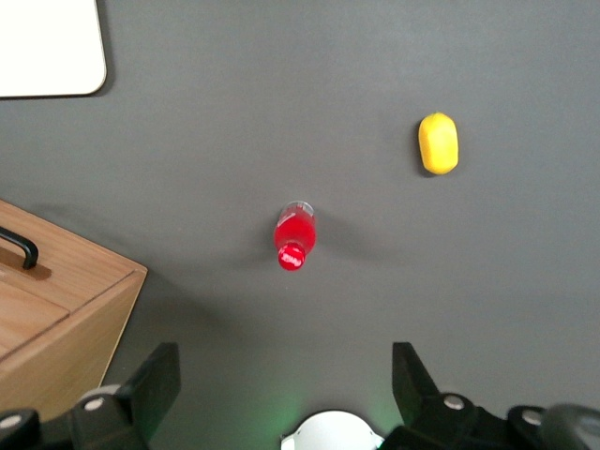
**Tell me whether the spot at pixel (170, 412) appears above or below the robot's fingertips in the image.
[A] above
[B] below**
B

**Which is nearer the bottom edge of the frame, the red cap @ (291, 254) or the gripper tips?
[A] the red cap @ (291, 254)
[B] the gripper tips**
B

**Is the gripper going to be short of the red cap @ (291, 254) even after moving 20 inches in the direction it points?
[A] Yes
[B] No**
B

